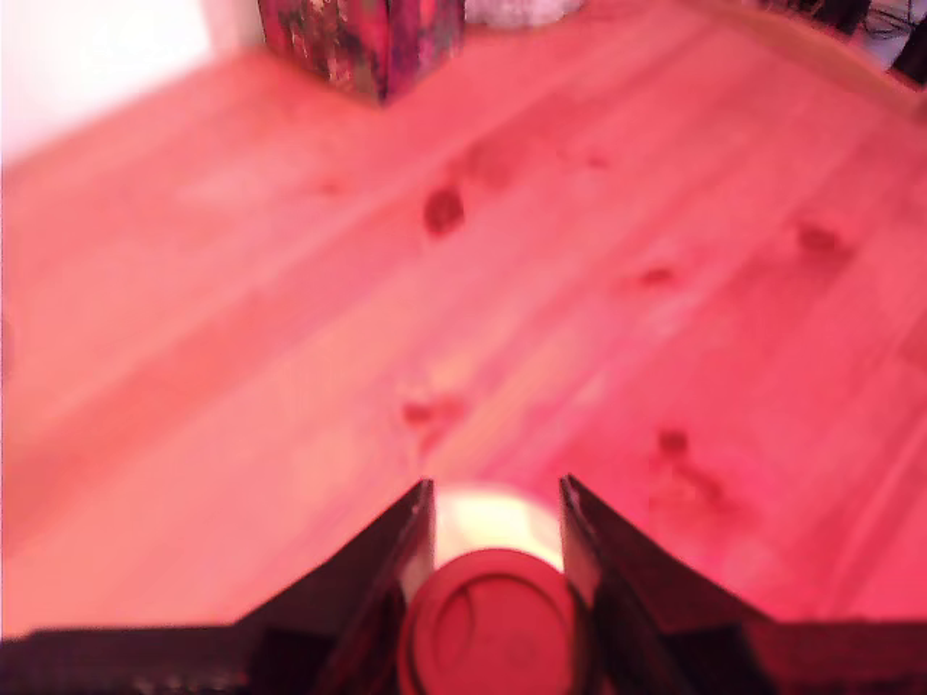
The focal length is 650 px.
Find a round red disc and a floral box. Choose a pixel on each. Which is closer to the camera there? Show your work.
Round red disc: at (491, 624), depth ≈ 8.5 cm
Floral box: at (364, 35), depth ≈ 44.1 cm
Comparison: 8.5 < 44.1
Closer to the camera: round red disc
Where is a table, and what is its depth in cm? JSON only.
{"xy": [652, 290], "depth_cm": 38.7}
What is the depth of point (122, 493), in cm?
31.1
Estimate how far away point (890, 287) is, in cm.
39.3
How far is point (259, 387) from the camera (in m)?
0.344
